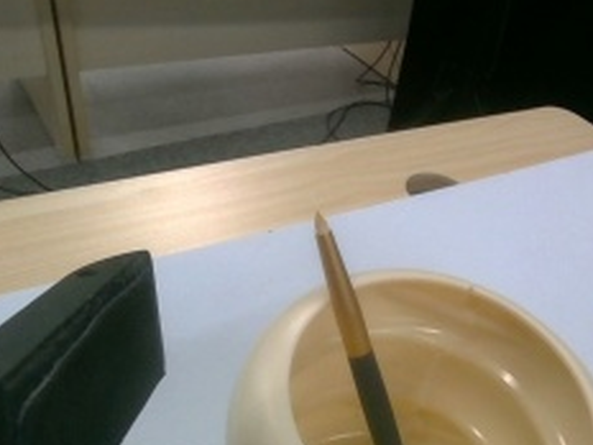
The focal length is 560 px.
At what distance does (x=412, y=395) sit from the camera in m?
0.181

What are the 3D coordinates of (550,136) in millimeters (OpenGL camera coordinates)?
(243, 82, -507)

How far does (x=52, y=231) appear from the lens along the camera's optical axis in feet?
1.088

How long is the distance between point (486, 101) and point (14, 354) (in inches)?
59.28

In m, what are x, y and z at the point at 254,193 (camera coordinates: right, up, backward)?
(-0.027, 0.020, -0.383)

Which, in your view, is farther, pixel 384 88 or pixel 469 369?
pixel 384 88

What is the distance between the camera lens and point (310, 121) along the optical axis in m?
1.896

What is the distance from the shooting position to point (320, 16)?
1604mm

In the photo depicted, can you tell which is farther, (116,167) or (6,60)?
(116,167)

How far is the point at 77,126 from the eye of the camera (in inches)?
56.19

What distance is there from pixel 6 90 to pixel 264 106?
28.57 inches

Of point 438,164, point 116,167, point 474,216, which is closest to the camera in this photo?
point 474,216

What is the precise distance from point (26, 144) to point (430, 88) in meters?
1.035

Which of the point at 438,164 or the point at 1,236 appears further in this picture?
the point at 438,164

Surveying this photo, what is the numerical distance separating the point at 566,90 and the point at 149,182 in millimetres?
1084

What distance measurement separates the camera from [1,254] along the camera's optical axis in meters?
0.313

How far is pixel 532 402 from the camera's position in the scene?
0.156m

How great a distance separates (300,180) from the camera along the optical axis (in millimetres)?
402

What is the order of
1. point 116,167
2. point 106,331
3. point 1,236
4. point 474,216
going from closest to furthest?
point 106,331 < point 1,236 < point 474,216 < point 116,167

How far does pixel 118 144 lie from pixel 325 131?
2.134 ft

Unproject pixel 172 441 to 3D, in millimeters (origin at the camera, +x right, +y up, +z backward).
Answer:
(-47, -84, -218)

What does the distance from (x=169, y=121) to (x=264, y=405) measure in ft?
5.261

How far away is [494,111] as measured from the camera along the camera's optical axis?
141.4 cm
